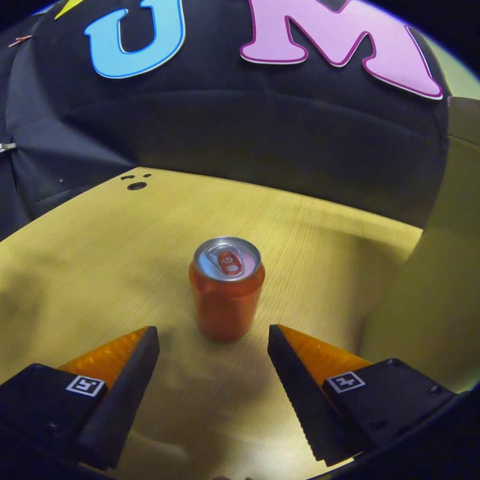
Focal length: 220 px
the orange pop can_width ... 2 inches.
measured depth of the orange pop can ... 6 inches.
